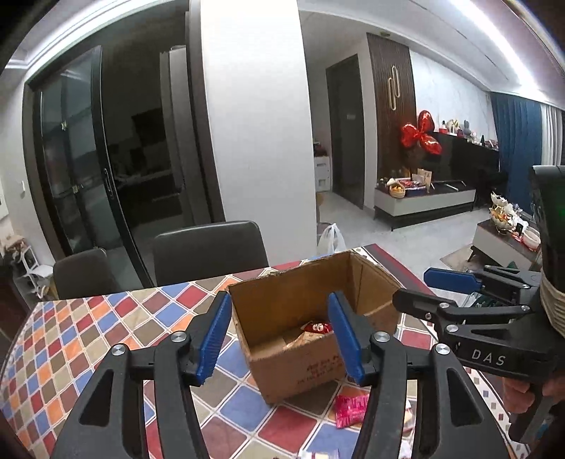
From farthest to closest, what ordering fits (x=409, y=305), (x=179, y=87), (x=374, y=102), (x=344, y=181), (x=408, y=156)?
(x=344, y=181) → (x=408, y=156) → (x=374, y=102) → (x=179, y=87) → (x=409, y=305)

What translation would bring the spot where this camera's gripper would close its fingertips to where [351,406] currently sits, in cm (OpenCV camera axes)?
(10.4, 20.7, 10.3)

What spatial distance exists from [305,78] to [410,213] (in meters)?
1.814

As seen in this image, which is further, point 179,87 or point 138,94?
point 138,94

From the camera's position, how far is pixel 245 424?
0.781 ft

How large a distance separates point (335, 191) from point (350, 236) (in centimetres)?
152.4

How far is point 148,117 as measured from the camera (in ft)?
4.406

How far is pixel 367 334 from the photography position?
0.080 meters

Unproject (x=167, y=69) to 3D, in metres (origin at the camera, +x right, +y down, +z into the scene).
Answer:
(-0.740, -1.124, 0.946)

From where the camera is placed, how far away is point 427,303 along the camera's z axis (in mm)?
112

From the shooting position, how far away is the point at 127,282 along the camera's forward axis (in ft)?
4.750

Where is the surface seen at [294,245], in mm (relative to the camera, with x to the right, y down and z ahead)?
(98, 38, 1506)

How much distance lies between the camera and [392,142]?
2.044 meters

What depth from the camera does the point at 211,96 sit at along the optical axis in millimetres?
945

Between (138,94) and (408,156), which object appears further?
(408,156)

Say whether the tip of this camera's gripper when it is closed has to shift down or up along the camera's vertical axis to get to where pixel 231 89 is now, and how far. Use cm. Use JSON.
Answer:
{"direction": "up", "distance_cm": 85.1}

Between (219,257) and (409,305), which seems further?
(219,257)

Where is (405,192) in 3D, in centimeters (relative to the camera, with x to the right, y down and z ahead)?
(132.4, -49.8, 198.3)

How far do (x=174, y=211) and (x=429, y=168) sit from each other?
2997mm

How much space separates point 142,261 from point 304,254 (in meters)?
1.226

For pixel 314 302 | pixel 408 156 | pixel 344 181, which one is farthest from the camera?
pixel 344 181

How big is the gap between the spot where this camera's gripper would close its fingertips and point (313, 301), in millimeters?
280

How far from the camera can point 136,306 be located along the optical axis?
0.482m

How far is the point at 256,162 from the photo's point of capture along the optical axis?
1186 millimetres

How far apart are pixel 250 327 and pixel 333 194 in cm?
328.4

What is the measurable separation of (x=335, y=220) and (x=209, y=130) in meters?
1.846

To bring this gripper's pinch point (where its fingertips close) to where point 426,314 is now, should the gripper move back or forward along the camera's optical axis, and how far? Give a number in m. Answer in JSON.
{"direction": "back", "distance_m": 0.023}
